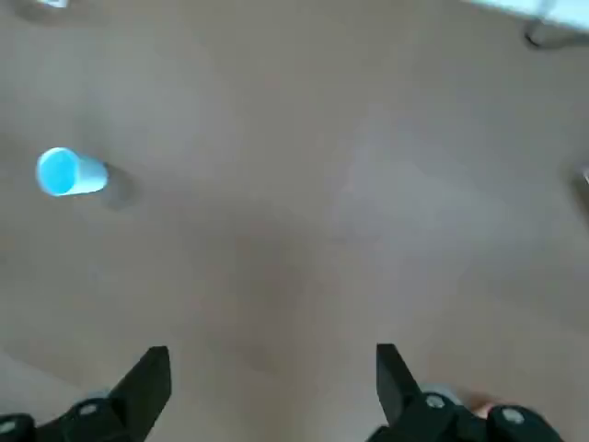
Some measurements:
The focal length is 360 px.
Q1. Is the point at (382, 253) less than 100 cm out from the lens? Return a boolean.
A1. true

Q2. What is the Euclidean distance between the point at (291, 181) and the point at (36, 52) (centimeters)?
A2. approx. 54.1 cm

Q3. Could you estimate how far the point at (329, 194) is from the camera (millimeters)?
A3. approx. 586 mm

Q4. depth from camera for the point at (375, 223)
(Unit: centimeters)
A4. approx. 57.7 cm

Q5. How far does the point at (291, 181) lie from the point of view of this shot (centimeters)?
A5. approx. 59.6 cm

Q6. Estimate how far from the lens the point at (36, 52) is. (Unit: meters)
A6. approx. 0.660 m

